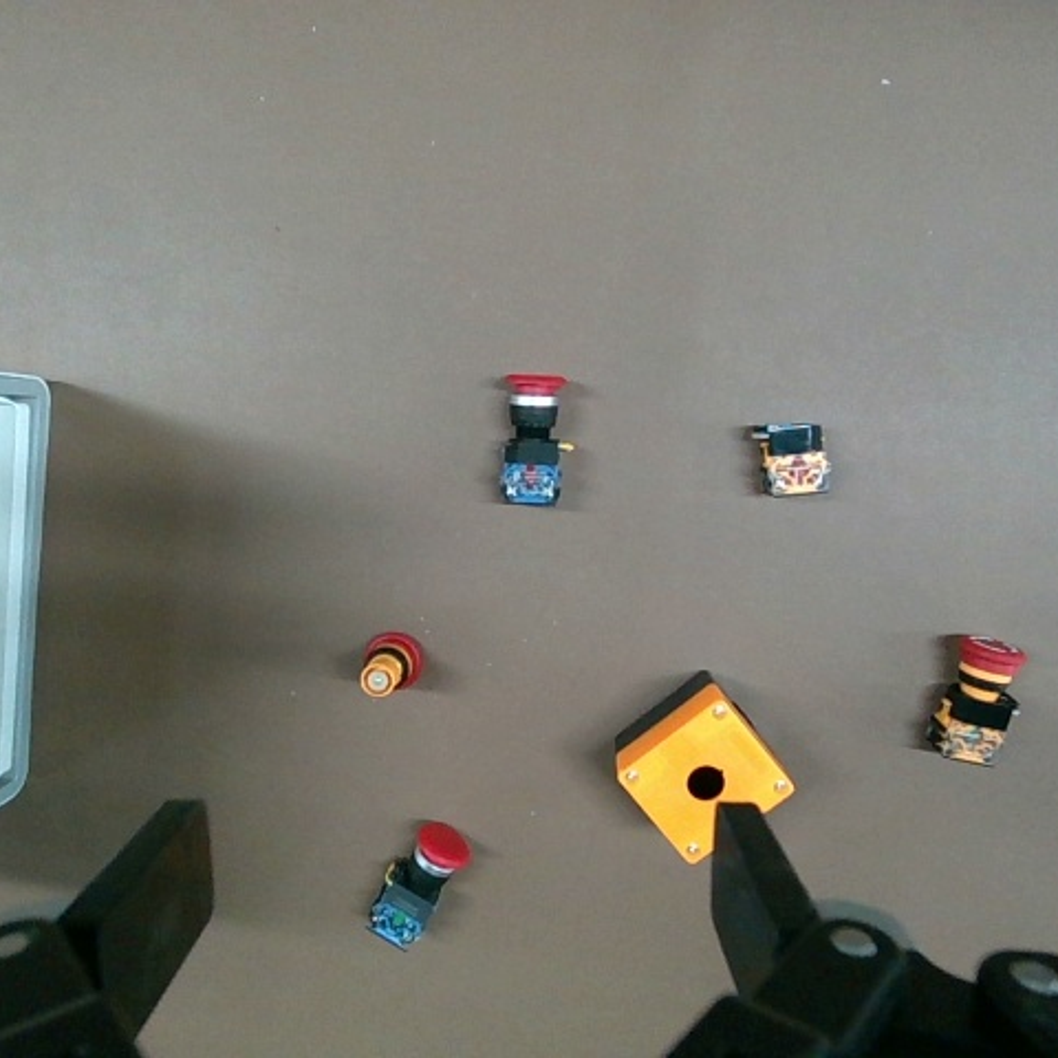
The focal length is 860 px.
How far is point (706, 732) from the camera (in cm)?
48.8
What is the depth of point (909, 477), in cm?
52.3
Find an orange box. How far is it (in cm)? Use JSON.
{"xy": [691, 754], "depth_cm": 49.0}
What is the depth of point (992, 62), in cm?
48.7
